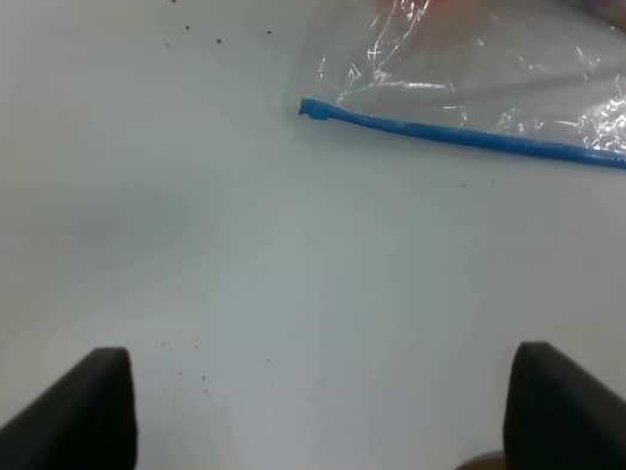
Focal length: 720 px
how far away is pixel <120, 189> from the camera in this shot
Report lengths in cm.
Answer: 41.0 cm.
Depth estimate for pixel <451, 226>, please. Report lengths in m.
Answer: 0.412 m.
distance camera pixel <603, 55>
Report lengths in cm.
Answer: 44.3 cm.
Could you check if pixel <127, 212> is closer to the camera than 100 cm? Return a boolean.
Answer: True
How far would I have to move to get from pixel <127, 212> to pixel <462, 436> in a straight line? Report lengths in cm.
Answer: 21.4 cm.
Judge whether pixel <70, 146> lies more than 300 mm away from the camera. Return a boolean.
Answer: True
